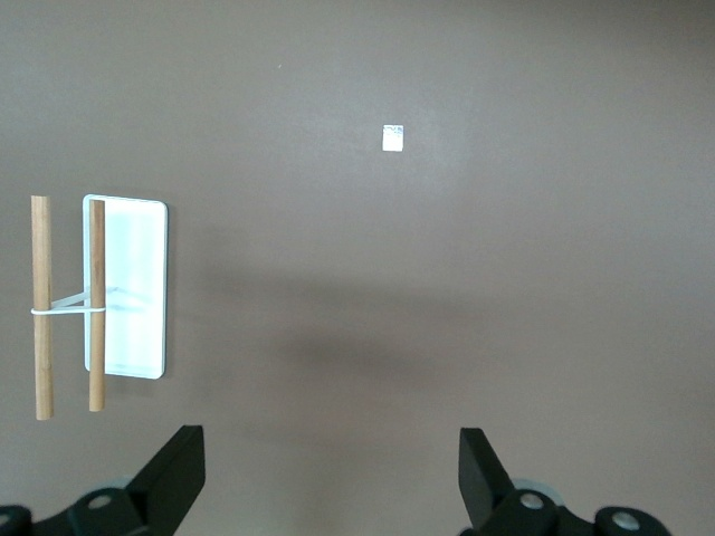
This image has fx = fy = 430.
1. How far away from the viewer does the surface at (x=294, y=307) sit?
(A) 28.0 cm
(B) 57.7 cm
B
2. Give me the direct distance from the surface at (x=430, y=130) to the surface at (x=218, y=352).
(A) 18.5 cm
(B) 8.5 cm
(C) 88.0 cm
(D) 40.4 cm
D
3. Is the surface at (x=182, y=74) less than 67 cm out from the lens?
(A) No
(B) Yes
B
